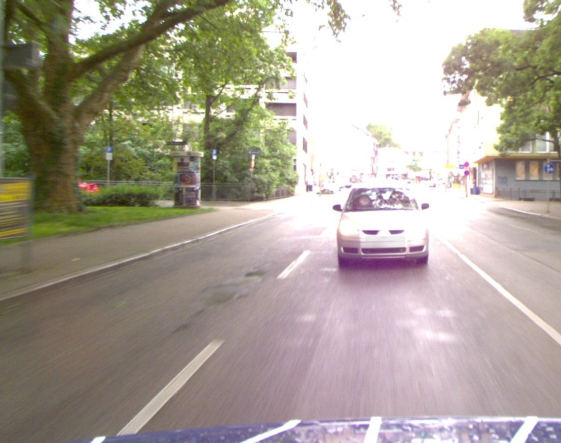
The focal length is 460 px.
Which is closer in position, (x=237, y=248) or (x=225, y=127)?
(x=237, y=248)

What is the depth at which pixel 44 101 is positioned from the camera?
15646 mm

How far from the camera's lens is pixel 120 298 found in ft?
25.2

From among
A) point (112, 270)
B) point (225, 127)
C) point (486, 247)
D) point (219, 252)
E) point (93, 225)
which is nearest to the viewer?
point (112, 270)

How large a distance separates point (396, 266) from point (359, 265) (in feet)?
3.73

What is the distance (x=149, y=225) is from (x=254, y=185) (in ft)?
55.0

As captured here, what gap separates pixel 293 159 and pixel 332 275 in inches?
1610

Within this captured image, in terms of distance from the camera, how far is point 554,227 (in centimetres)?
1516

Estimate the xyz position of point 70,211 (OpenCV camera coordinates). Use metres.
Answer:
(-6.28, -0.41, 16.20)

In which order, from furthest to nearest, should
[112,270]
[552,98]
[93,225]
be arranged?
1. [552,98]
2. [93,225]
3. [112,270]

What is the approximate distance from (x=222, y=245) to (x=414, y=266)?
6.15 meters

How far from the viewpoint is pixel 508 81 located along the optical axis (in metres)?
21.3

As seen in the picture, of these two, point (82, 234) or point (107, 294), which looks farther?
point (82, 234)

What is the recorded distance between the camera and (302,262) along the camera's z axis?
9.74m

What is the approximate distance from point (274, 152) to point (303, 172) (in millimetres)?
18400

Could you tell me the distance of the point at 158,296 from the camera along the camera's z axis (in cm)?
764

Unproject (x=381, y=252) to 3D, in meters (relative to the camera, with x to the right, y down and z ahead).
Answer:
(1.75, 0.53, 7.64)

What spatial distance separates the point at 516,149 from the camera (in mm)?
30604

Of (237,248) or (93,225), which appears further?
(93,225)

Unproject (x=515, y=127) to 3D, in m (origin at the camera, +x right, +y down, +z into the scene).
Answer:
(16.08, -6.34, 28.52)

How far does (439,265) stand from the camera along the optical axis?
8500mm

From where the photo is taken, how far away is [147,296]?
7.74 m

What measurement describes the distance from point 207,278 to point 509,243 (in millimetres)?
7675
